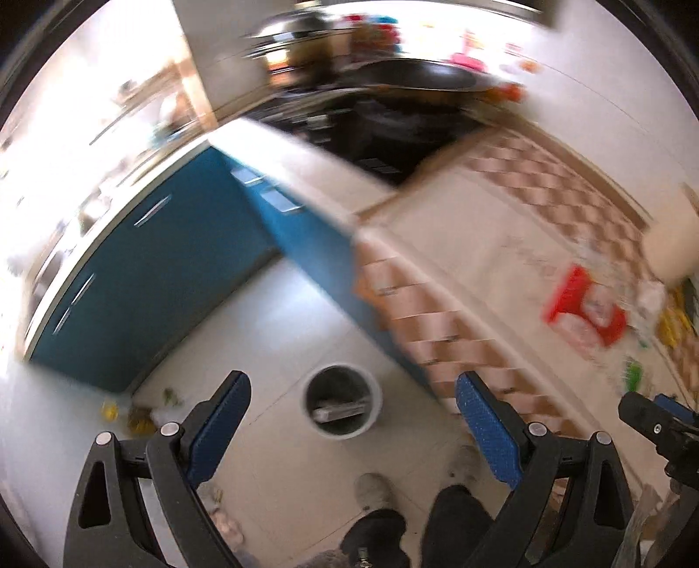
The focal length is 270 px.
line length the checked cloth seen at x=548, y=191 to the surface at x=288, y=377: 1.094m
